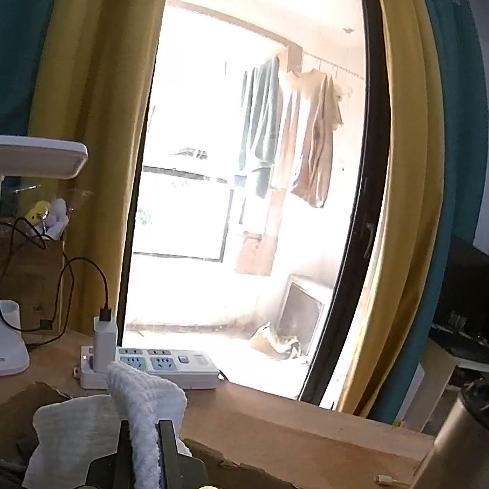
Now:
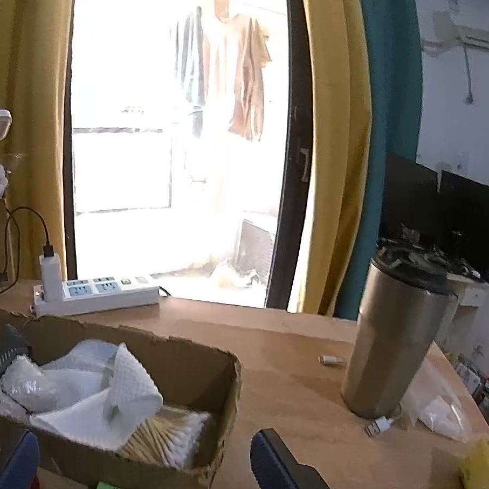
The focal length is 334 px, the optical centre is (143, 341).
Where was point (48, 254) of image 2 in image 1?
[104, 318]
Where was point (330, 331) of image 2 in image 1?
[384, 441]
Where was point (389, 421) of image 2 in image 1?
out of view
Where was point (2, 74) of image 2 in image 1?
[77, 97]
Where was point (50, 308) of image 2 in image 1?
[98, 379]
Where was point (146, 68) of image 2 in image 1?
[217, 115]
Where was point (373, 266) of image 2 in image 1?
[459, 403]
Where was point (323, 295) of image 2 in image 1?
[370, 379]
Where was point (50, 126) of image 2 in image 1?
[122, 166]
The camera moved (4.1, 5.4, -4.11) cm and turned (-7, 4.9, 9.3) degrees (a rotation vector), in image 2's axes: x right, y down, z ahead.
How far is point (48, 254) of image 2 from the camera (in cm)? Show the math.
Same point in image 1: (104, 318)
Lens distortion: too large to triangulate
Estimated depth ≈ 43.8 cm
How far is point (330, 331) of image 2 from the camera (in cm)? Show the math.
Same point in image 1: (384, 441)
Lens distortion: too large to triangulate
Estimated depth ≈ 43.2 cm
